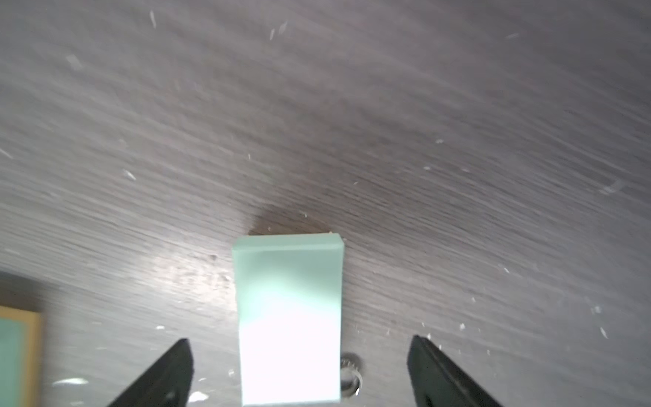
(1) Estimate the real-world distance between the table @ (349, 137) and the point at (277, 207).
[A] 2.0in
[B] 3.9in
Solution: [A] 2.0in
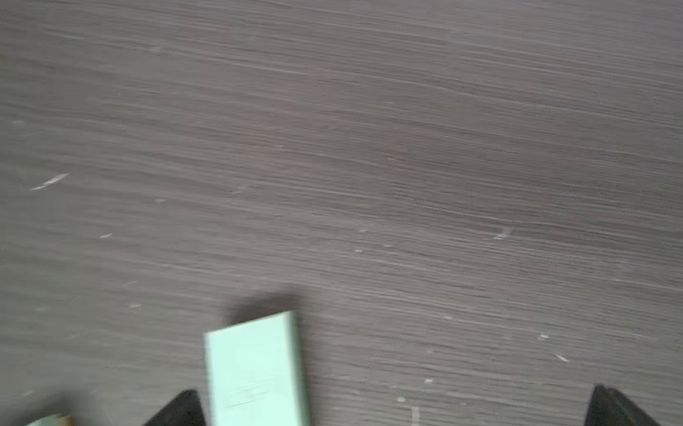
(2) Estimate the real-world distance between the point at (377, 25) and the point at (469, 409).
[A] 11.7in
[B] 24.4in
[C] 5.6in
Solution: [A] 11.7in
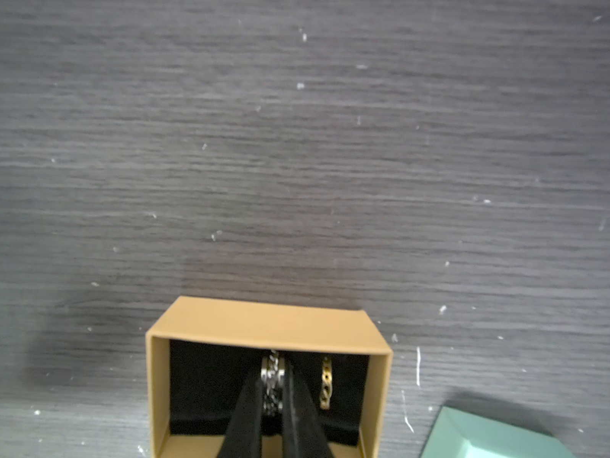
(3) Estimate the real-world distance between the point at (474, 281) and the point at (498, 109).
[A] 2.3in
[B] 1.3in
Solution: [A] 2.3in
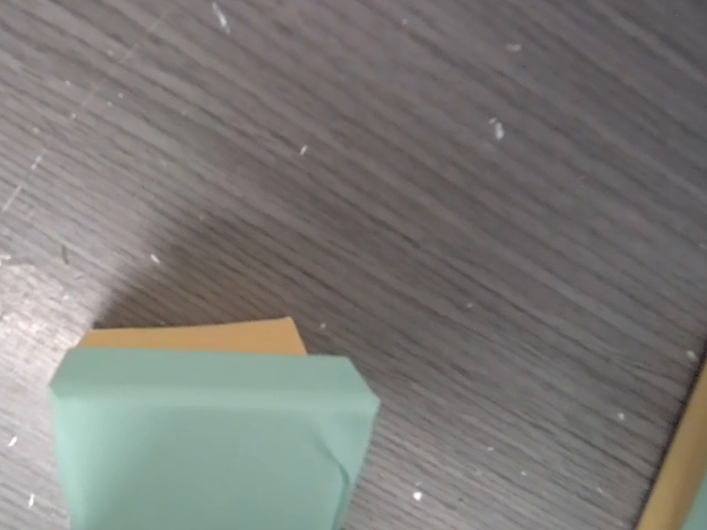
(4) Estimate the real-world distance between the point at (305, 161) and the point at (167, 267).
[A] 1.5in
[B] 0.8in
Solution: [A] 1.5in
